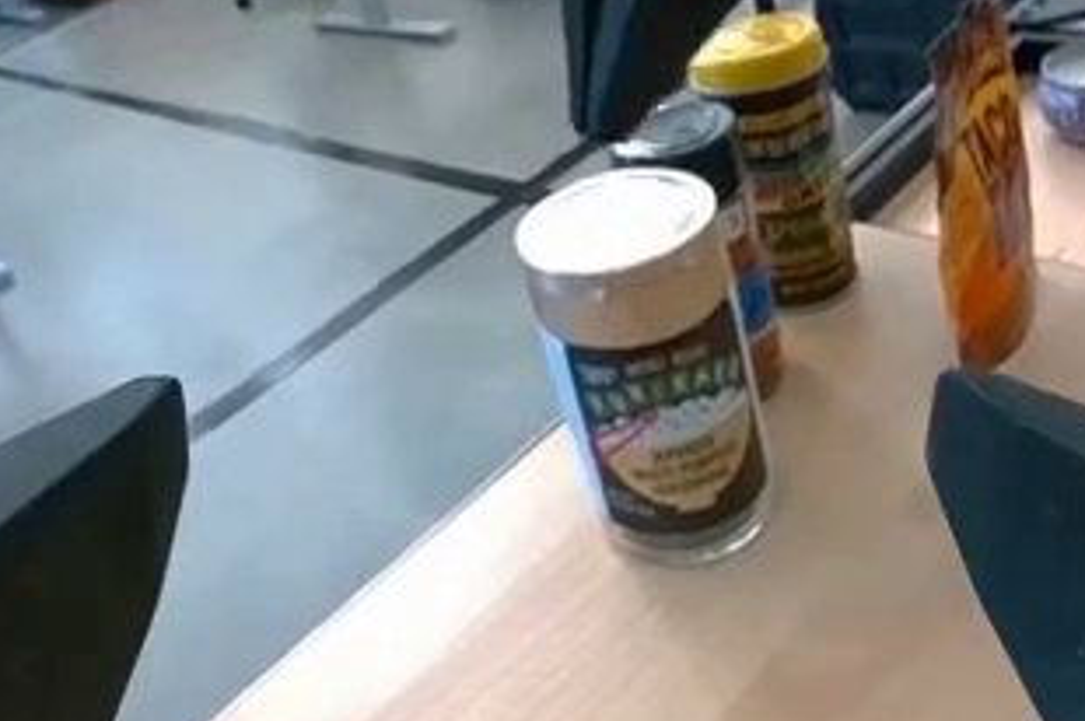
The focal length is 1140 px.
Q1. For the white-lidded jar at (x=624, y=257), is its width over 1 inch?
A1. Yes.

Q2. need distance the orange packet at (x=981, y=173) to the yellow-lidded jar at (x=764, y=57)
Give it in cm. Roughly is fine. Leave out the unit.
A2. 8

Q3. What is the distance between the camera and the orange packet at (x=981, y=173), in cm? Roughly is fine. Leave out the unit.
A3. 37

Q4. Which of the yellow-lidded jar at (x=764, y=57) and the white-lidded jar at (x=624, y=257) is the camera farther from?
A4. yellow-lidded jar

